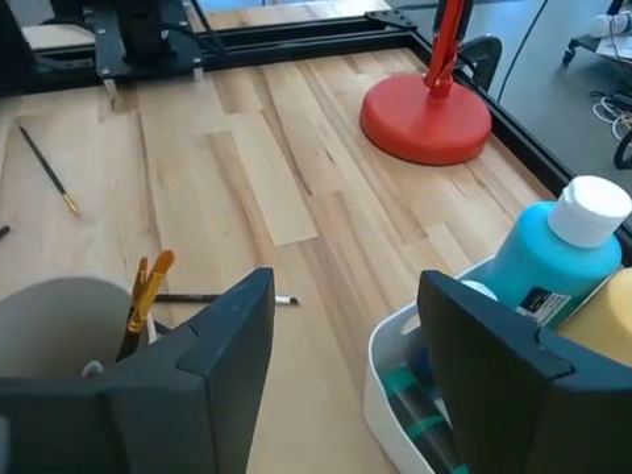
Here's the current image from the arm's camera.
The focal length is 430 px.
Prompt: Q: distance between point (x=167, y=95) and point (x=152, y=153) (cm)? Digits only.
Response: 10.9

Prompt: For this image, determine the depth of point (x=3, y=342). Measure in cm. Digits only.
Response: 19.5

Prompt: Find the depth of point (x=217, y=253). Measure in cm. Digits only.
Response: 36.4

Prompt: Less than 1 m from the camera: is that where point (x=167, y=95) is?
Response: Yes.

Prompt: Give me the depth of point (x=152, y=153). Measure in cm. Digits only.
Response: 44.3

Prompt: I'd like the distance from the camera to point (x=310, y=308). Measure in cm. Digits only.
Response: 33.5

